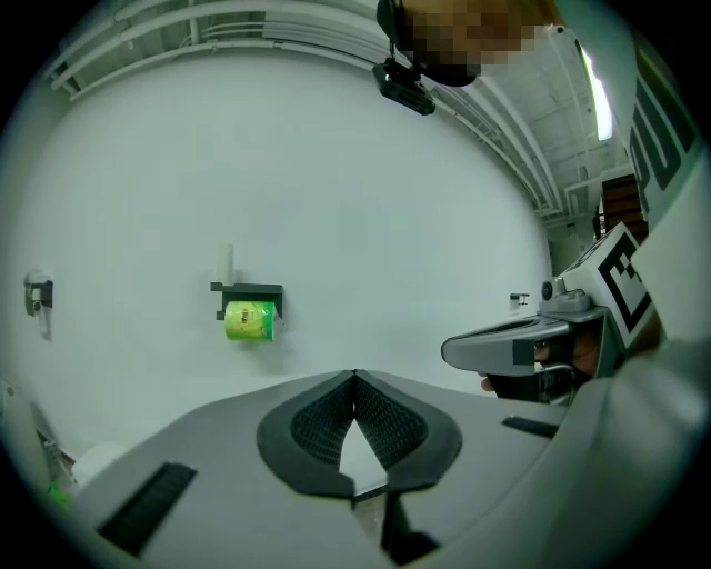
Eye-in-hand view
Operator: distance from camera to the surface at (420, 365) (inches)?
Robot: approx. 24.6 in
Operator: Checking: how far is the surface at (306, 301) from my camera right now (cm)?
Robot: approx. 47.6 cm
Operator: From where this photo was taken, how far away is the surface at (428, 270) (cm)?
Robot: approx. 65.3 cm
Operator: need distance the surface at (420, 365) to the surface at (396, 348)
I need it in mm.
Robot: approx. 158 mm
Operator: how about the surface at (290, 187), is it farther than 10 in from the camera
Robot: yes
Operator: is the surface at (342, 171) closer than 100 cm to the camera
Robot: yes
